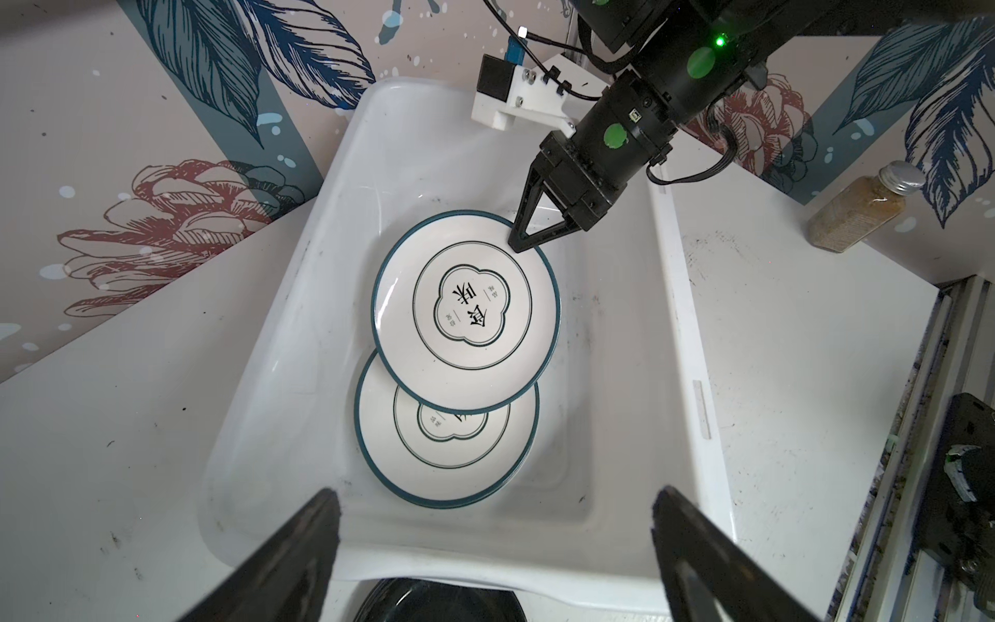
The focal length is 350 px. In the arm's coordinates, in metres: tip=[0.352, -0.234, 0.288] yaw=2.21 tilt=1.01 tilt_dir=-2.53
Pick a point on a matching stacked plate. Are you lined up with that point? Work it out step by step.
Matching stacked plate: at (447, 436)
Spot straight below the gripper: (479, 522)
Offset right in the picture ≈ -0.031 m
Offset up in the picture ≈ 0.068 m
Picture right, in the arm's axes = (cos(yaw), sin(yaw)) = (cos(2.21), sin(2.21)) = (-0.597, 0.803)
Picture up, in the arm's axes = (-sin(yaw), cos(yaw)) = (-0.803, -0.597)
Move = offset right · picture right + offset up · picture up = -0.031 · (-0.597, 0.803) + 0.068 · (-0.803, -0.597) = (-0.036, -0.065) m
Target = tip + move = (0.352, -0.234) + (-0.036, -0.065) = (0.316, -0.299) m
Distance to move = √((-0.036)² + (-0.065)²) = 0.074 m
Lined up (within 0.02 m)? 0.074 ≥ 0.02, so no
